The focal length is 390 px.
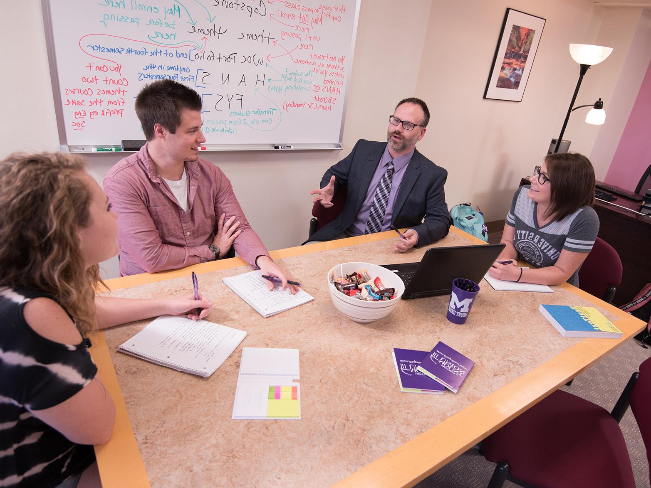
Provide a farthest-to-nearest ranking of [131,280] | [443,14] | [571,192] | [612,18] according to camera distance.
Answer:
[612,18], [443,14], [571,192], [131,280]

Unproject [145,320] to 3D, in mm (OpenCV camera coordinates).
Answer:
(-520, 220, 1116)

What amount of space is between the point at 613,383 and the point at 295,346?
2.25 metres

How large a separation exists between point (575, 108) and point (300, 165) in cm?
300

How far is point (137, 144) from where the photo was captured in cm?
206

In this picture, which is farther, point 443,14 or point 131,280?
point 443,14

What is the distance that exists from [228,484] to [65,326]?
1.38ft

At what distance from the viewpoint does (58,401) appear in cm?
68

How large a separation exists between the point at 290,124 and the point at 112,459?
7.24 feet

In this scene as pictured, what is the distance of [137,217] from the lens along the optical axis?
4.74 ft

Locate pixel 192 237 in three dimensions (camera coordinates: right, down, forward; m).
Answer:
(-0.58, -0.03, 1.70)

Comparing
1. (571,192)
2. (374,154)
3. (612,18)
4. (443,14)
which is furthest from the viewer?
(612,18)

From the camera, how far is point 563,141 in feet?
14.3

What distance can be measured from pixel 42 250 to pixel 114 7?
1635 mm

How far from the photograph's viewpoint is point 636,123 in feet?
15.2

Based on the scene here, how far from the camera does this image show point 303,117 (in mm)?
2609

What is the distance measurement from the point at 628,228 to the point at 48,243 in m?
3.73

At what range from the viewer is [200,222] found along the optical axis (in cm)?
171

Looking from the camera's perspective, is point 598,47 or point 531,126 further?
point 531,126

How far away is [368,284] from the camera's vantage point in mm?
1268

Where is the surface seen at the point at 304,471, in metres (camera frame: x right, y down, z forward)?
(-0.04, 0.44, 0.76)

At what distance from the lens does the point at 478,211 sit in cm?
377

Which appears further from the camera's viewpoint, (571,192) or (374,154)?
(374,154)
